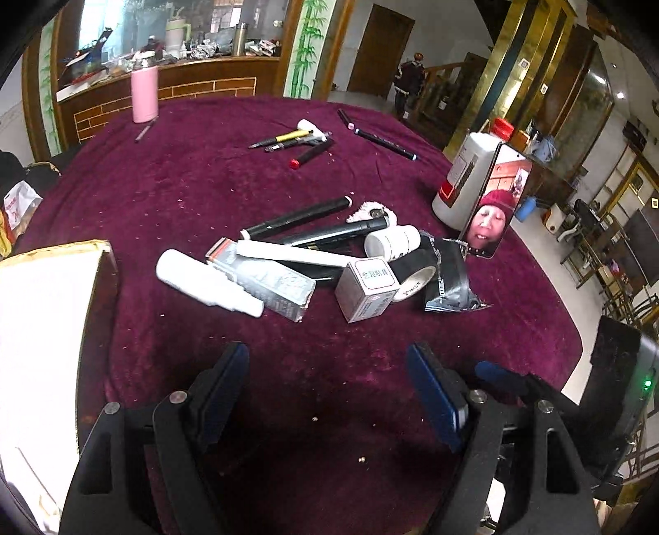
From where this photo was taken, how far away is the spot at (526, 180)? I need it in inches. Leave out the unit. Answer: 10.0
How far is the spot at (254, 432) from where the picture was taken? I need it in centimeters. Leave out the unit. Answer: 14.6
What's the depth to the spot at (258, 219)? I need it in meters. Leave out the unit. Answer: 0.273
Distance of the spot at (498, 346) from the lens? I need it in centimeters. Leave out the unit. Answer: 23.8
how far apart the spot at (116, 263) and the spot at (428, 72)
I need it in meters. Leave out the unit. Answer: 3.728
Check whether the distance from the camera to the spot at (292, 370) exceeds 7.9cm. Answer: yes
